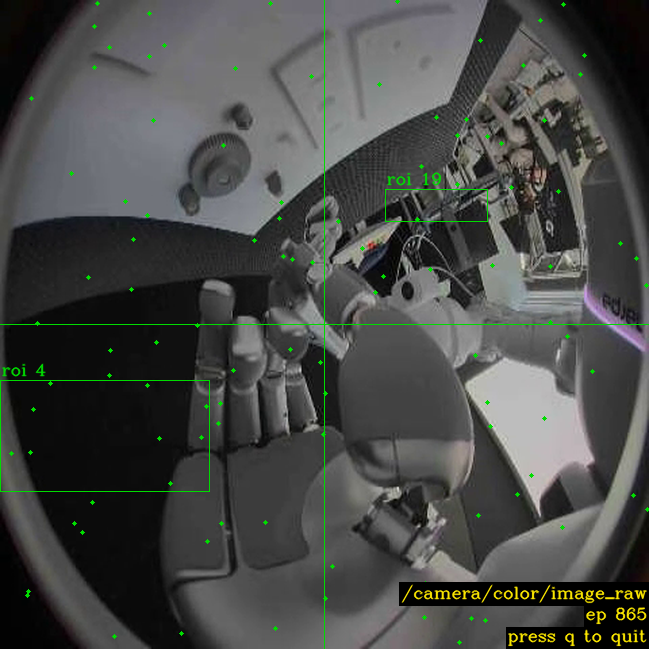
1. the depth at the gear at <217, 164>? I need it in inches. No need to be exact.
About 5 in.
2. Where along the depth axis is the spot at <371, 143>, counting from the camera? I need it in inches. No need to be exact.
About 9 in.
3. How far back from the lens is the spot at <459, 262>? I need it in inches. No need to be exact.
About 37 in.
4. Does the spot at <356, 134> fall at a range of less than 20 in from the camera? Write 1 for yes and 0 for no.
1
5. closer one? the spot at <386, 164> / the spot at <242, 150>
The spot at <242, 150>.
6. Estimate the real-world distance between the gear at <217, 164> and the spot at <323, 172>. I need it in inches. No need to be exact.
About 7 in.
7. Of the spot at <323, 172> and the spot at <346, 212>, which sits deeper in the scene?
The spot at <346, 212>.
